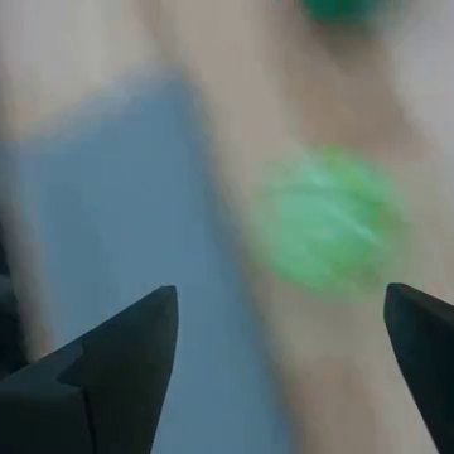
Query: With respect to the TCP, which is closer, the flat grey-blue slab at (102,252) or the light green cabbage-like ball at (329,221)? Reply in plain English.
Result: The light green cabbage-like ball is nearest.
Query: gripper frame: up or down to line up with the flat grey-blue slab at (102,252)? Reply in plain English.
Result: It's down in the gripper's frame.
